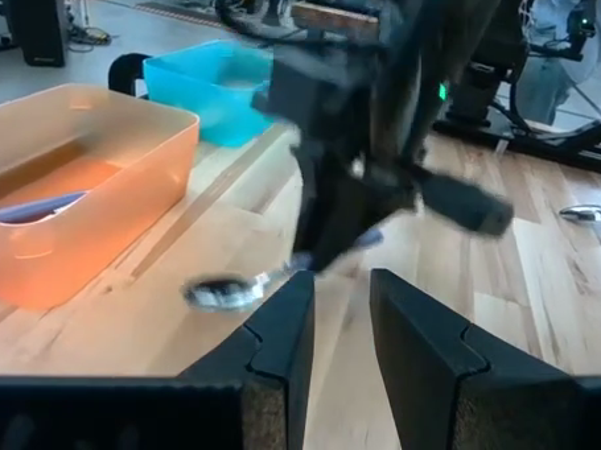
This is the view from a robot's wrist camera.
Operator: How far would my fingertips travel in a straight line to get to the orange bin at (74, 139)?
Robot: About 357 mm
